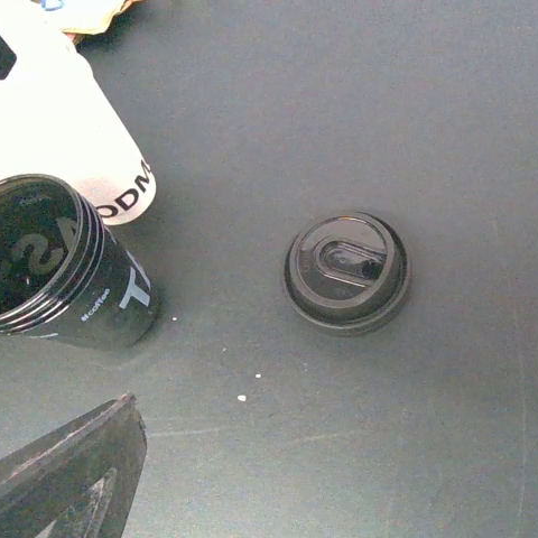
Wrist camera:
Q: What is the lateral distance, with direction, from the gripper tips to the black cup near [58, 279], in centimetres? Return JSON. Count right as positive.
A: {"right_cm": -13.9}
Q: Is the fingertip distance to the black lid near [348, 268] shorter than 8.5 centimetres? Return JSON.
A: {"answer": false}
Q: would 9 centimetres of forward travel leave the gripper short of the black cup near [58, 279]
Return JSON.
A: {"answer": true}
